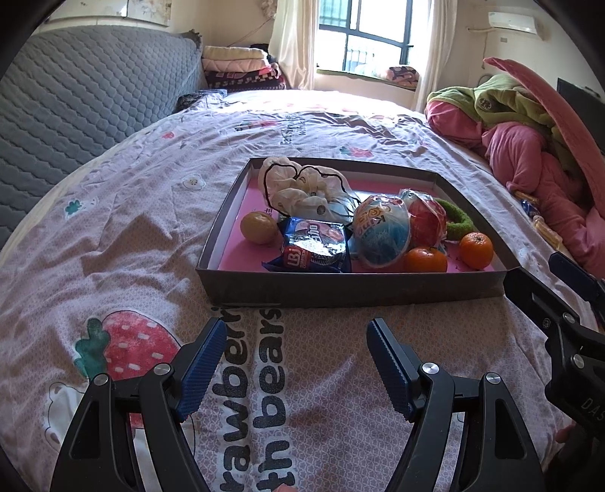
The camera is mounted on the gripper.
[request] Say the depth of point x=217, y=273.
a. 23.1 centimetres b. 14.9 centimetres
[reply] b
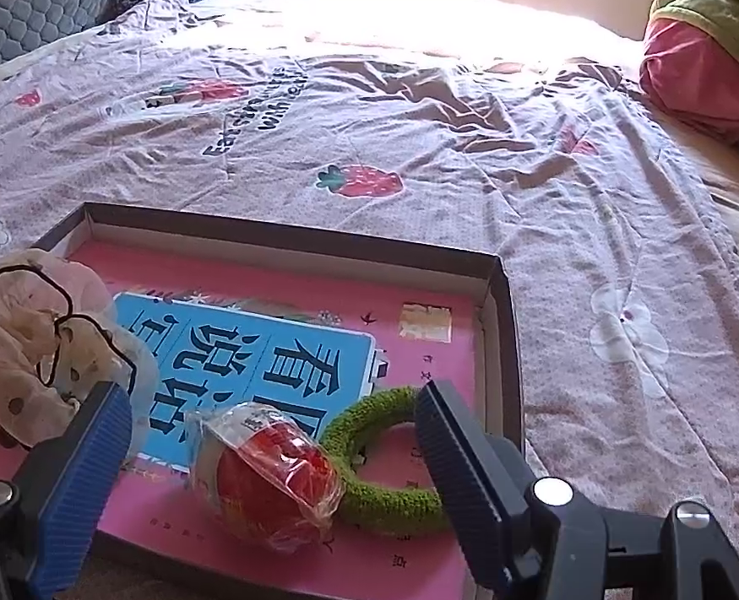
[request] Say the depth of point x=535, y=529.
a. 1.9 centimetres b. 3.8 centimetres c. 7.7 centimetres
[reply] c
